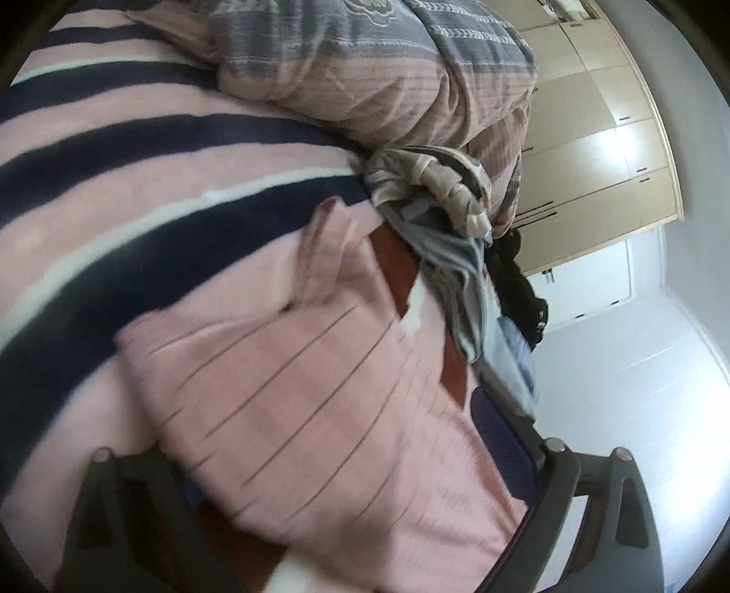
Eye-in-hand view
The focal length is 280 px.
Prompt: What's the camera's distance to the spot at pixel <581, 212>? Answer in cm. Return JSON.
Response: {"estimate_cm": 151.3}

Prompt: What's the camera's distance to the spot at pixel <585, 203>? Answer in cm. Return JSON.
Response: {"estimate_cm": 146.4}

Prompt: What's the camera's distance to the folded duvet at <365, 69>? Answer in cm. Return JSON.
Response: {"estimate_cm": 16.2}

